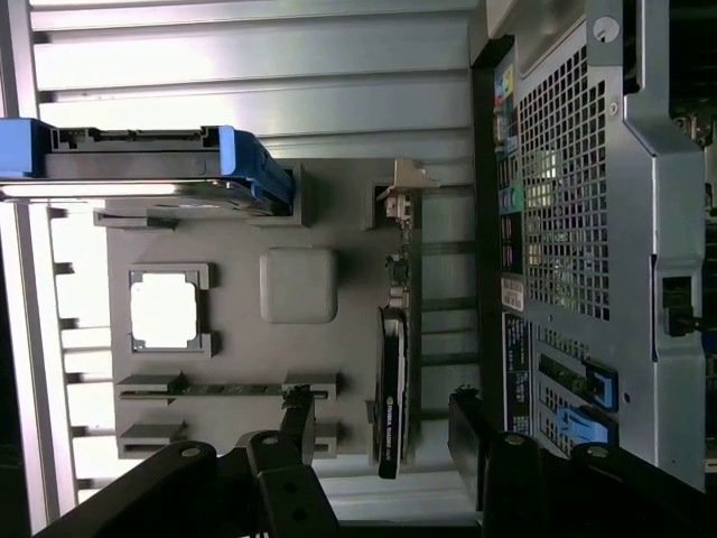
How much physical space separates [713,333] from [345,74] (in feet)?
1.00

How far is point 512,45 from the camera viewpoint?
0.25 meters

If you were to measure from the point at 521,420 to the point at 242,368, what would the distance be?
197 mm

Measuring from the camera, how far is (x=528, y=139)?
0.800 feet

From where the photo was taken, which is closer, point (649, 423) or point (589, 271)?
point (649, 423)

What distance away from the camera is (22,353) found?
0.32 m

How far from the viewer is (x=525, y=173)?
0.808 ft

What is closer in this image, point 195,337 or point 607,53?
point 607,53

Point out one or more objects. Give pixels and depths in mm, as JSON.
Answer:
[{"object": "hard drive", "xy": [146, 169], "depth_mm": 155}, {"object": "square processor", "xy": [163, 309], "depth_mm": 292}, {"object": "computer case", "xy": [573, 224], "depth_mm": 197}, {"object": "grey holder tray", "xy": [351, 280], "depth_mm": 308}, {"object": "gpu", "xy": [391, 387], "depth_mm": 236}, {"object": "ribbed metal table", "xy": [247, 66], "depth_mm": 303}]

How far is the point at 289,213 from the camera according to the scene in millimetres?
273

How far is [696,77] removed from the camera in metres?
0.28

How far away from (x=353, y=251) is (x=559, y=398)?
0.16 m

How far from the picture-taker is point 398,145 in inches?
12.07

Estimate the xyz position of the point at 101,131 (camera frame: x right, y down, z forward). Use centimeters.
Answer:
(-9.2, -5.1, 15.7)

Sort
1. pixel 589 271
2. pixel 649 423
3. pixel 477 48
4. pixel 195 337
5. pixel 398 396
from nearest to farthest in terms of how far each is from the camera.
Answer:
1. pixel 649 423
2. pixel 589 271
3. pixel 398 396
4. pixel 477 48
5. pixel 195 337

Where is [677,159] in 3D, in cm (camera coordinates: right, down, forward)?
(10.3, -3.7, 14.0)

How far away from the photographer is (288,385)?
0.29 metres

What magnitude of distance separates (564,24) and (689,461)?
8.37 inches
